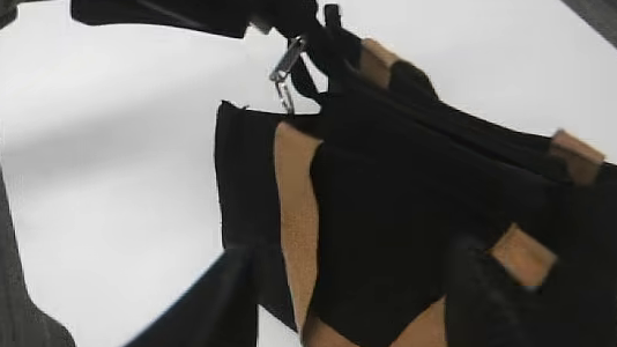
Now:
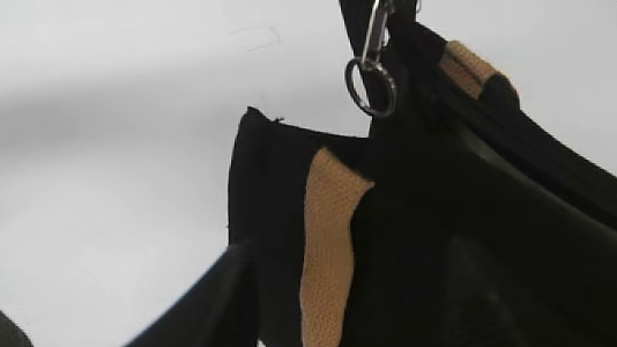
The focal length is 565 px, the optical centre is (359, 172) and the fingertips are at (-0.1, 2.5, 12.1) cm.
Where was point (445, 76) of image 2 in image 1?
[353, 73]
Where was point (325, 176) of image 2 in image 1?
[286, 141]
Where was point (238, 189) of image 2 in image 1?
[223, 165]
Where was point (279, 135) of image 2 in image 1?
[247, 118]
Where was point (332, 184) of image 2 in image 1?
[292, 146]
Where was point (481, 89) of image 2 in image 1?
[388, 73]
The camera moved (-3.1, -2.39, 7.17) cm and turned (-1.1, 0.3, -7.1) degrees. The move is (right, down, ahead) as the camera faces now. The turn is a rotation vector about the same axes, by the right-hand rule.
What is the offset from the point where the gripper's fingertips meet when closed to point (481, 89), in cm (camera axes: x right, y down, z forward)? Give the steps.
In image 1: (388, 73)
Lens distortion: small
Without the rotation = (388, 73) rotated by (1.1, -0.3, 7.1) degrees = (398, 66)
Parallax in x = 398 − 481 = -83 px
Pixels from centre = 398 − 359 = 39 px
Depth = (focal length × move right − pixels from centre × move ahead) / parallax = (565 × (-3.1) − 39 × 7.17) / (-83) = (-1751.5 − 279.63) / (-83) = -2031.13 / (-83) = 24.5 cm
Right of the camera = (x − centre x) × depth / focal length = (481 − 359) × 24.5 / 565 = 5.3 cm
Down from the camera = (y − centre y) × depth / focal length = (89 − 172) × 24.5 / 565 = -3.6 cm
Offset = (right, down, depth) − fingertips = (5.3, -3.6, 24.5) − (-0.1, 2.5, 12.1) = (5.4, -6.1, 12.4) cm
Between the fingers? no
